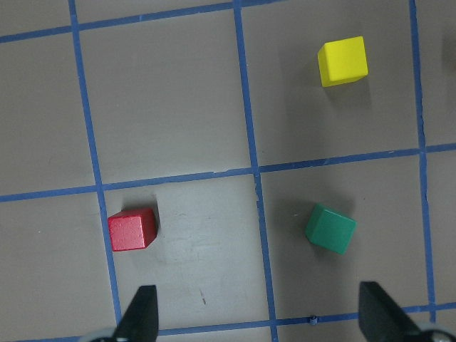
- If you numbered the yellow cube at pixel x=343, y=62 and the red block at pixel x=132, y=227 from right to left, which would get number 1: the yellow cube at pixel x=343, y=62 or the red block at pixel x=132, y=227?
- the yellow cube
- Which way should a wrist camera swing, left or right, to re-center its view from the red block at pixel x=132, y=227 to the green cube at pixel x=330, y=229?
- right
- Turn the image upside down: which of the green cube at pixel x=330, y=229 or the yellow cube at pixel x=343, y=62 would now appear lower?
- the yellow cube
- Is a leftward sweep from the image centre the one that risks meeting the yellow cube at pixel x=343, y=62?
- no
